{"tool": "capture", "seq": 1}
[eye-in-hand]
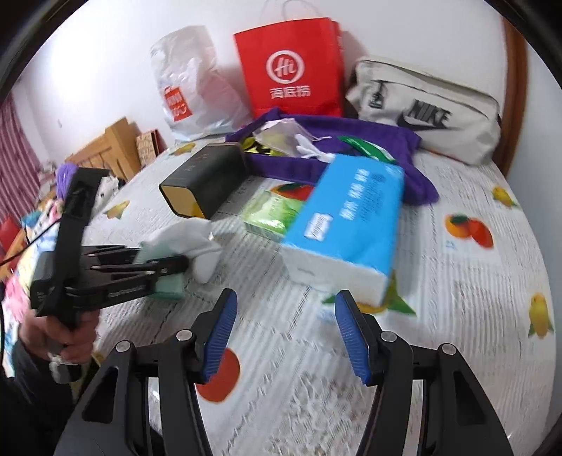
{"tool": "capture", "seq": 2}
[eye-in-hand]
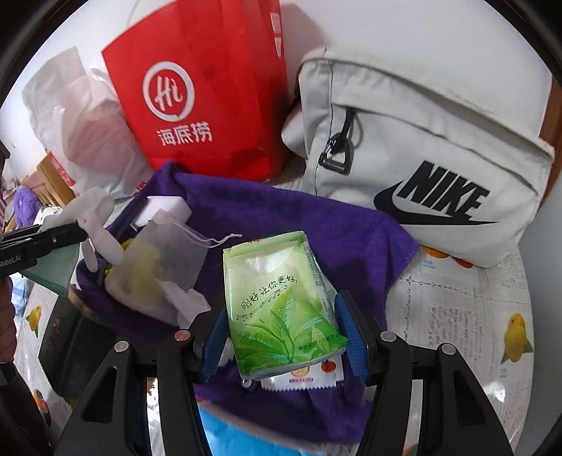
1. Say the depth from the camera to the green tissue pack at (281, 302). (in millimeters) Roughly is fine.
About 96 mm.
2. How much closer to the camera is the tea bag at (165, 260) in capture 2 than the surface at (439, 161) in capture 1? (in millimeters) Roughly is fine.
128 mm.
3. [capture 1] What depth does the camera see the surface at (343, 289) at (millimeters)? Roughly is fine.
About 174 mm.
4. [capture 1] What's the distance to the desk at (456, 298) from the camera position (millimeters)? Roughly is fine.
About 158 mm.
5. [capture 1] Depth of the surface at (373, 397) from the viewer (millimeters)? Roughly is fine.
About 122 mm.
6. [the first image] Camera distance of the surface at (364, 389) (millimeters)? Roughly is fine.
About 128 mm.
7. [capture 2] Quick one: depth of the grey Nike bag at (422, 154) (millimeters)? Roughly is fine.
About 149 mm.
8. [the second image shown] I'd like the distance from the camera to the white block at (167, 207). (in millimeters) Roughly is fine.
About 221 mm.
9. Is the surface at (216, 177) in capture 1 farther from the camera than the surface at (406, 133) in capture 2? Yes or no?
Yes.
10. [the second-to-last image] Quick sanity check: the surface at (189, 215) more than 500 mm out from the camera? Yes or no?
No.
